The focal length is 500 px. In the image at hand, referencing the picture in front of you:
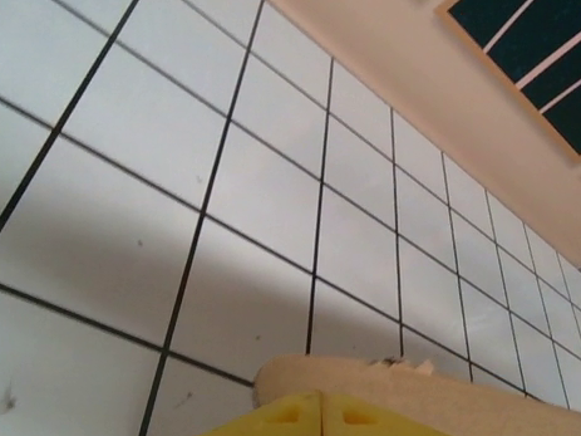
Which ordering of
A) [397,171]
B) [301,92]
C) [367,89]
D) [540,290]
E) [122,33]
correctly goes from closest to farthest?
[122,33]
[301,92]
[397,171]
[367,89]
[540,290]

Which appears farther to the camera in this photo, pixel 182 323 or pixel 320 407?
pixel 182 323

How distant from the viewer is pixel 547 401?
534 millimetres

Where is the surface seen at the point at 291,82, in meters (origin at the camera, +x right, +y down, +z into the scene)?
(0.002, -0.131, 0.487)

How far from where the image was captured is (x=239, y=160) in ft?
1.261

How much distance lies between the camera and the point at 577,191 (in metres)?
0.738

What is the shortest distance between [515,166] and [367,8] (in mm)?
327

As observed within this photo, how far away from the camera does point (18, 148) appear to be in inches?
10.69

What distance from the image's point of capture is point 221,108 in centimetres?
39.9

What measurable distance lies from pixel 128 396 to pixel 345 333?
174 millimetres

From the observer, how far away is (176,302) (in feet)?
0.950

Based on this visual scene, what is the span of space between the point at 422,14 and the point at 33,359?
0.520 metres

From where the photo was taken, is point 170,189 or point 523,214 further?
point 523,214

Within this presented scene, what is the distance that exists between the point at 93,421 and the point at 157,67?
0.820 feet

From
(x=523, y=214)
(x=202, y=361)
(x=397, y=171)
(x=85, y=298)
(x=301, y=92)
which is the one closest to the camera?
(x=85, y=298)

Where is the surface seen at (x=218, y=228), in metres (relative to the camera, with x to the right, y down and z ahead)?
(-0.048, 0.007, 0.338)

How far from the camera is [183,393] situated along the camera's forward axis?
10.46 inches

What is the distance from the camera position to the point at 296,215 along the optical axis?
0.398 metres

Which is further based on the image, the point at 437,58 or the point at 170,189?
the point at 437,58

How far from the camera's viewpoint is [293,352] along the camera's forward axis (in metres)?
0.328

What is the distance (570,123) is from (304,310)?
0.510 m

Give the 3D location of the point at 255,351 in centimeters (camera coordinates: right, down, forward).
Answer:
(-2.2, 8.3, 30.9)

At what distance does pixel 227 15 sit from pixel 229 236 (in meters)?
0.239
